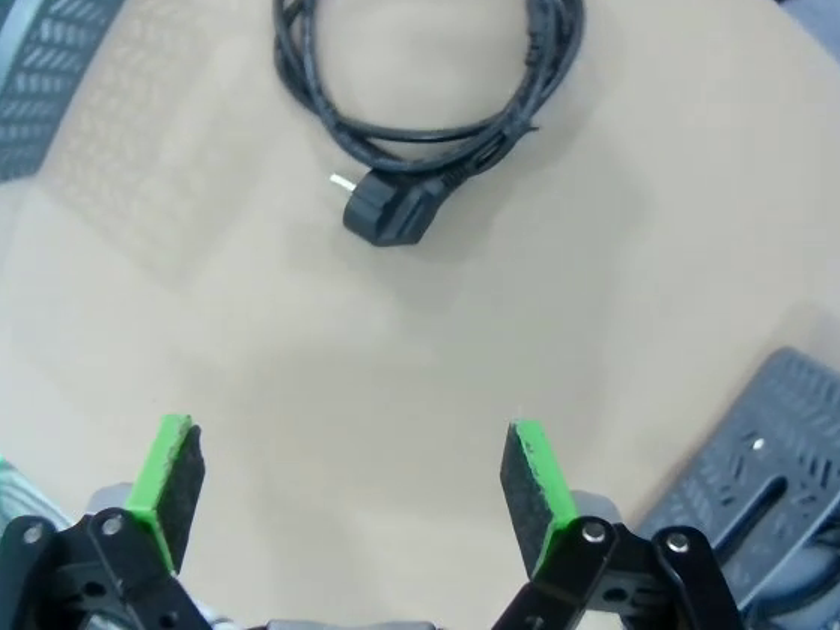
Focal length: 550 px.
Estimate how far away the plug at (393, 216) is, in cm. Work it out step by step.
True size: about 3.5 cm
Edges: (393, 174), (393, 246)
Size in pixels = 246 - 174 = 72 px
Distance = focal length * true size / size in pixels = 550 * 3.5 / 72 = 26.7 cm
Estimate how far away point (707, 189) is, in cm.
28.5
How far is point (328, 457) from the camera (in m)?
0.329
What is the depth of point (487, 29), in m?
0.275
